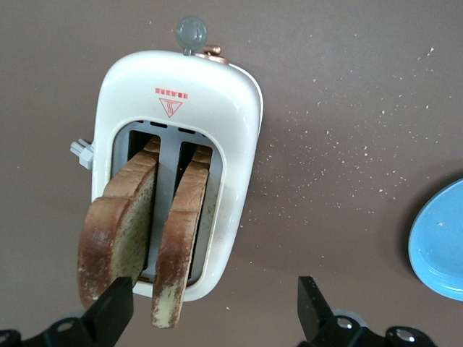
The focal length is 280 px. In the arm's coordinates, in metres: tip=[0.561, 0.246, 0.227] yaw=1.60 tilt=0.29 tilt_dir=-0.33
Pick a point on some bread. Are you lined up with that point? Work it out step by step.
Bread: pixel (179, 233)
Spot straight below the gripper: (230, 221)
Error right in the image ≈ -0.022 m
Error up in the image ≈ 0.028 m, ignoring height (the point only appears below the landing spot because of the viewpoint)
Image right, in the arm's axes = (cos(yaw), sin(yaw)) = (cos(1.60), sin(1.60)) = (-0.029, 1.000)
Image up, in the arm's axes = (-sin(yaw), cos(yaw)) = (-1.000, -0.029)
Move = error right × image right + error up × image up = -0.022 × (-0.029, 1.000) + 0.028 × (-1.000, -0.029) = (-0.027, -0.023) m
New position = tip + move = (0.561, 0.246) + (-0.027, -0.023) = (0.534, 0.223) m
Length of the move = √((-0.027)² + (-0.023)²) = 0.035 m
Lined up (within 0.02 m)? 0.035 ≥ 0.02, so no
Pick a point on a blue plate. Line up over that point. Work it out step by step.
Blue plate: pixel (436, 236)
Spot straight below the gripper: (230, 221)
Error right in the image ≈ 0.267 m
Error up in the image ≈ -0.102 m
Image right, in the arm's axes = (cos(yaw), sin(yaw)) = (cos(1.60), sin(1.60)) = (-0.029, 1.000)
Image up, in the arm's axes = (-sin(yaw), cos(yaw)) = (-1.000, -0.029)
Move = error right × image right + error up × image up = 0.267 × (-0.029, 1.000) + (-0.102) × (-1.000, -0.029) = (0.094, 0.270) m
New position = tip + move = (0.561, 0.246) + (0.094, 0.270) = (0.655, 0.516) m
Length of the move = √(0.094² + 0.270²) = 0.286 m
Lined up before moving (within 0.02 m)? 0.286 ≥ 0.02, so no
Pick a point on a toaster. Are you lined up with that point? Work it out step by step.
Toaster: pixel (189, 97)
Spot straight below the gripper: (230, 221)
Error right in the image ≈ -0.027 m
Error up in the image ≈ 0.099 m
Image right, in the arm's axes = (cos(yaw), sin(yaw)) = (cos(1.60), sin(1.60)) = (-0.029, 1.000)
Image up, in the arm's axes = (-sin(yaw), cos(yaw)) = (-1.000, -0.029)
Move = error right × image right + error up × image up = -0.027 × (-0.029, 1.000) + 0.099 × (-1.000, -0.029) = (-0.098, -0.030) m
New position = tip + move = (0.561, 0.246) + (-0.098, -0.030) = (0.463, 0.216) m
Length of the move = √((-0.098)² + (-0.030)²) = 0.102 m
Lined up (within 0.02 m)? 0.102 ≥ 0.02, so no
